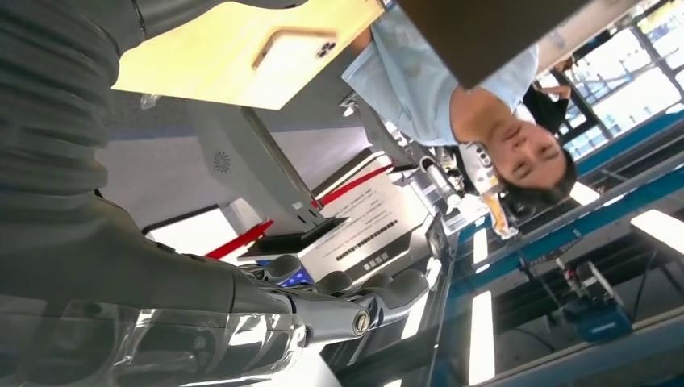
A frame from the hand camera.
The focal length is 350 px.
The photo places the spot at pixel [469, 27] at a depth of 311mm.
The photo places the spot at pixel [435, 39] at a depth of 332mm.
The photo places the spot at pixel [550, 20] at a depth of 286mm.
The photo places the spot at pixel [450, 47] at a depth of 325mm.
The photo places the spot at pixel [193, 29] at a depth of 388mm.
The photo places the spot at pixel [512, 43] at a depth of 301mm.
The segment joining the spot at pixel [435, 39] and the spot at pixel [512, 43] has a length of 68mm.
